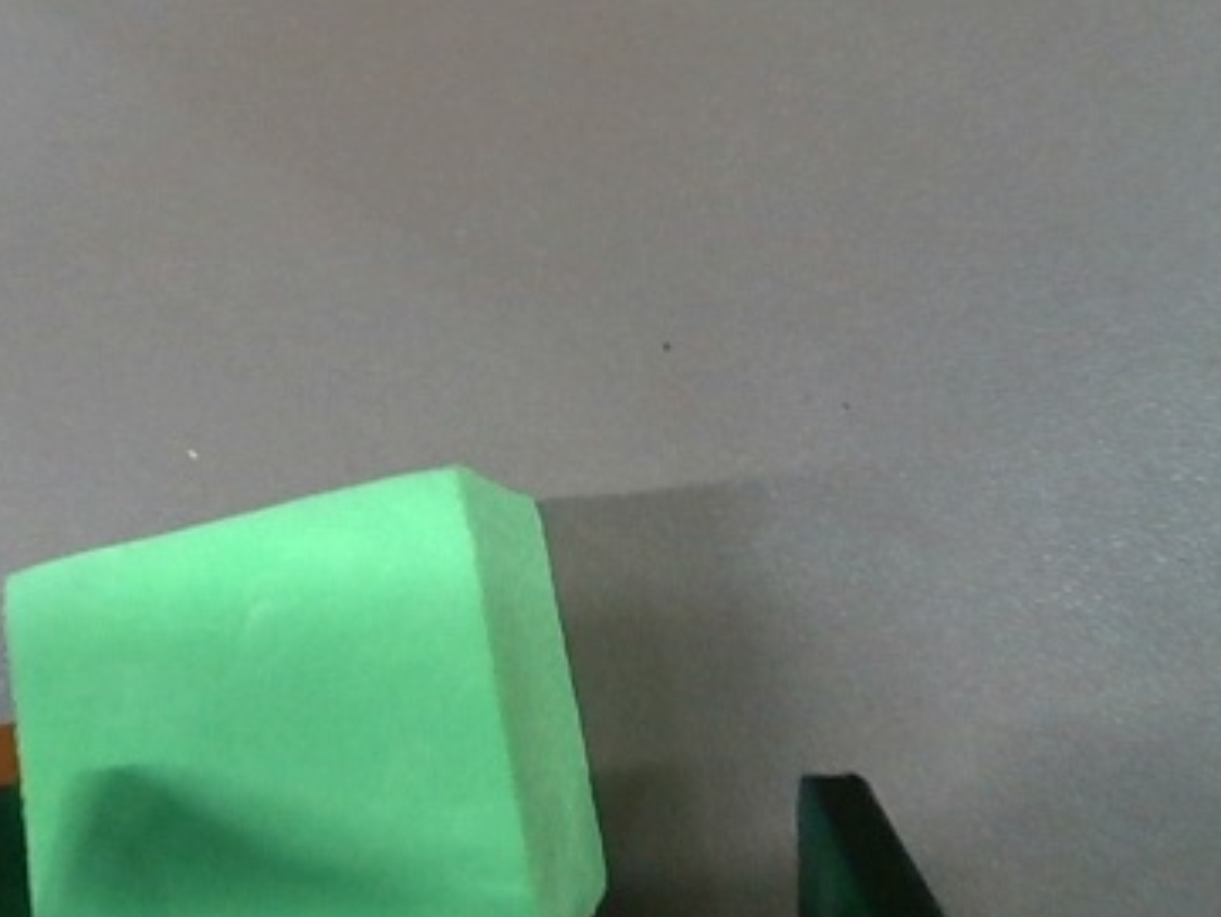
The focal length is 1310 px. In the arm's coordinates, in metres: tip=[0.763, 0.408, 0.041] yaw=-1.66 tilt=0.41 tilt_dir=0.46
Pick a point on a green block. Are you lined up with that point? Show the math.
Green block: pixel (299, 776)
Going straight down, the gripper lands at: (415, 800)
Gap right in the image ≈ -0.008 m
Gap up in the image ≈ 0.004 m
Image right, in the arm's axes = (cos(yaw), sin(yaw)) = (cos(-1.66), sin(-1.66)) = (-0.089, -0.996)
Image up, in the arm's axes = (-sin(yaw), cos(yaw)) = (0.996, -0.089)
Move = gap right × image right + gap up × image up = -0.008 × (-0.089, -0.996) + 0.004 × (0.996, -0.089) = (0.005, 0.008) m
Goal = tip + move = (0.763, 0.408) + (0.005, 0.008) = (0.768, 0.416) m
Distance to move = √(0.005² + 0.008²) = 0.009 m
Lined up (within 0.02 m)? 0.009 < 0.02, so yes
